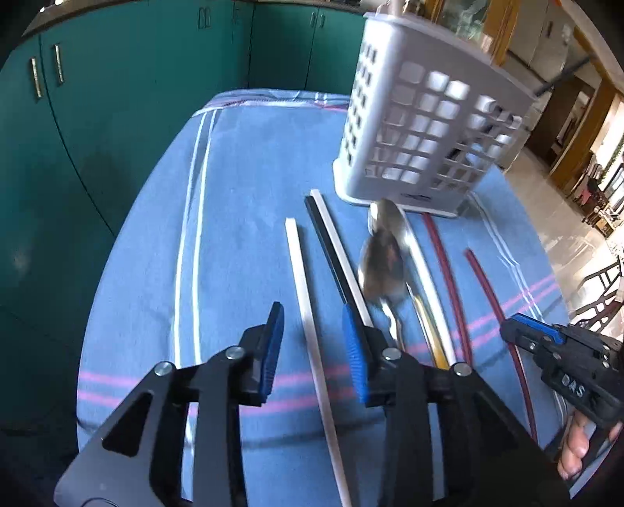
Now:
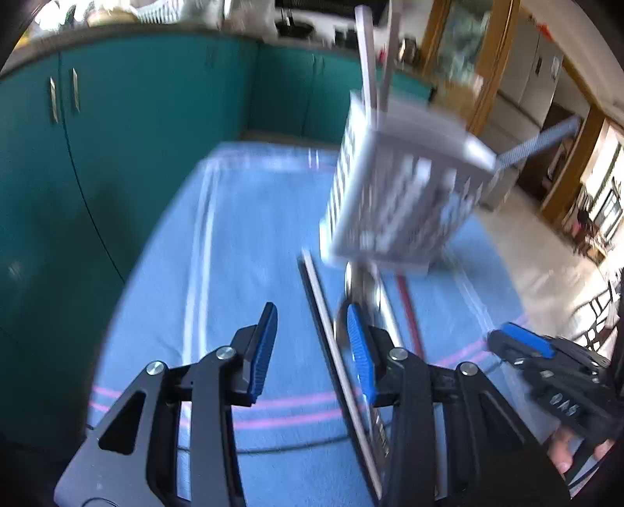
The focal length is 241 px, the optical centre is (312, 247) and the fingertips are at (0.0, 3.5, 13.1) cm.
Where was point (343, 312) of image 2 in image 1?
[370, 254]
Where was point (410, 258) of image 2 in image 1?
[439, 198]
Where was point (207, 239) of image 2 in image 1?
[201, 181]
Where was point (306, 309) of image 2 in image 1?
[320, 255]
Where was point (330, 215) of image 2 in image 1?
[347, 147]
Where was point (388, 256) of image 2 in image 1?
[414, 195]
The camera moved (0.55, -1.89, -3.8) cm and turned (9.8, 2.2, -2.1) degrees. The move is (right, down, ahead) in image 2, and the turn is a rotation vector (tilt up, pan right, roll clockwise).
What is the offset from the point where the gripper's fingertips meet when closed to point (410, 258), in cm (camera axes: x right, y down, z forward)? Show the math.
In image 1: (439, 198)
Lens distortion: too large to triangulate
Depth ≈ 25.5 cm
Right of the camera ≈ 11.1 cm
Down from the camera ≈ 1.2 cm
From the fingertips = (right, down, depth) - fingertips = (11.1, 1.2, 25.5) - (0.0, 3.5, 13.1) = (11.1, -2.3, 12.4) cm
If I closed now, would that point be between the fingertips? no
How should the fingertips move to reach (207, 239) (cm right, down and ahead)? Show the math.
In image 1: (201, 181)
Lens distortion: too large to triangulate
Depth ≈ 24.1 cm
Right of the camera ≈ -11.2 cm
Down from the camera ≈ -0.9 cm
From the fingertips = (right, down, depth) - fingertips = (-11.2, -0.9, 24.1) - (0.0, 3.5, 13.1) = (-11.2, -4.4, 11.0) cm
If I closed now, would that point be between the fingertips? no
